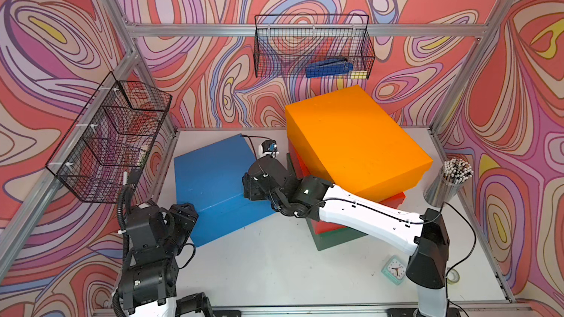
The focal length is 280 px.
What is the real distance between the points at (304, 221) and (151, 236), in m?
0.28
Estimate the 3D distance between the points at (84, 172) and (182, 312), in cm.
42.8
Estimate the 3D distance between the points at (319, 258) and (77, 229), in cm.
68.0
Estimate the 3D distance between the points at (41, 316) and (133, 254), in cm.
34.5
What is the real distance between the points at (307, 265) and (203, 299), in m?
0.32
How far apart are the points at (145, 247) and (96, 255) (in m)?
0.44
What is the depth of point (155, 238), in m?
0.50
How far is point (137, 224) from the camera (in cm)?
48.7
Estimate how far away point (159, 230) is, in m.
0.52
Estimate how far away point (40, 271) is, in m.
0.61
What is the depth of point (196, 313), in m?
0.63
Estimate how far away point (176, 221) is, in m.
0.62
